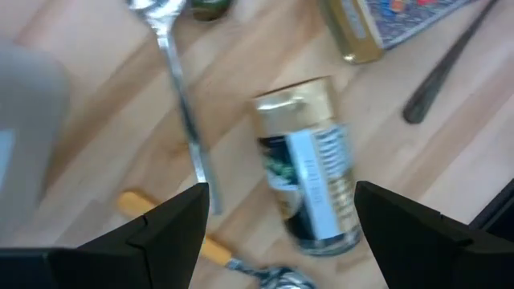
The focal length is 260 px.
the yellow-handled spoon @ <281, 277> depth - 9 inches
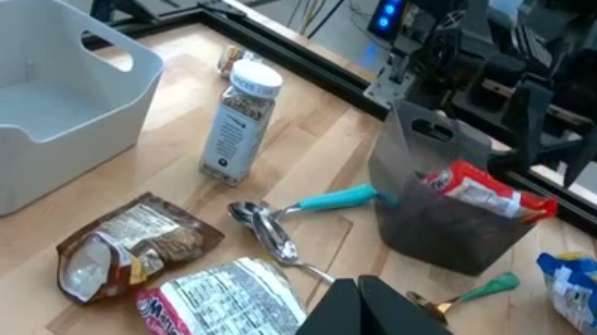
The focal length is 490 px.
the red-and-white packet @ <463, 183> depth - 16 inches
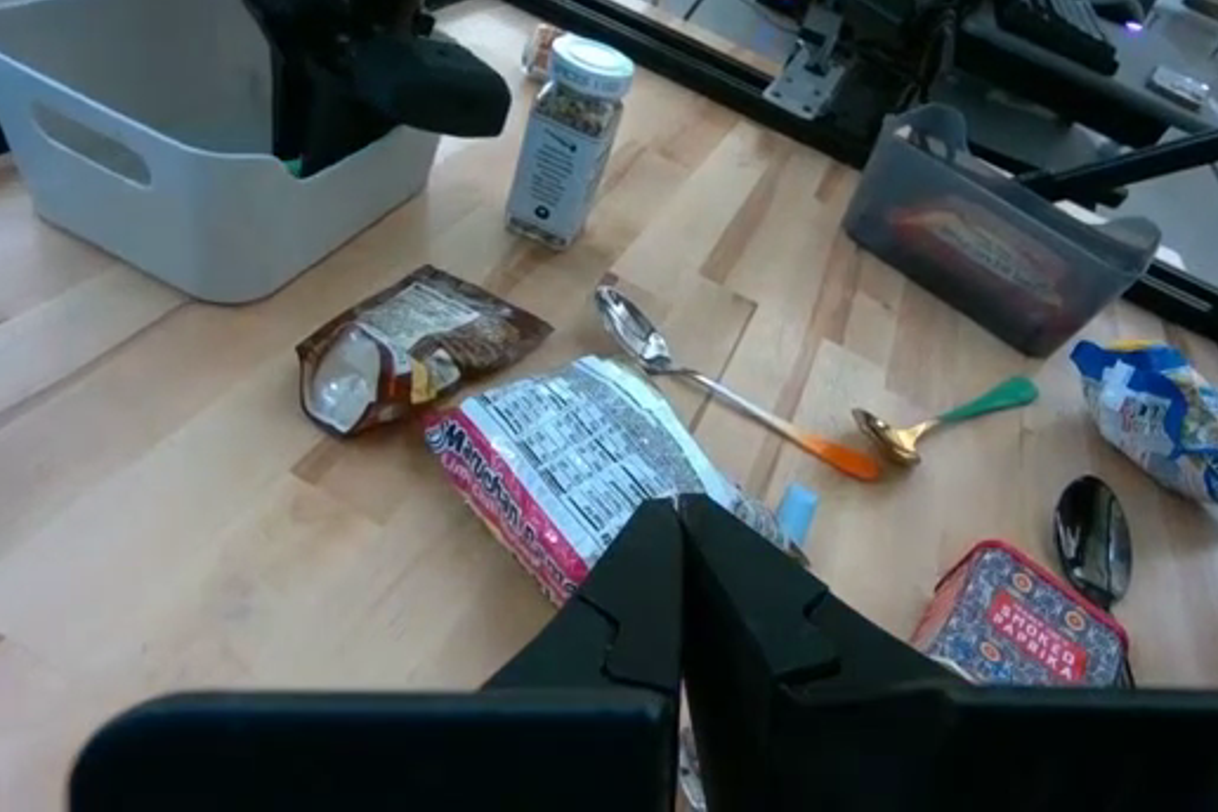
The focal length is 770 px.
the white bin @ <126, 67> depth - 15 inches
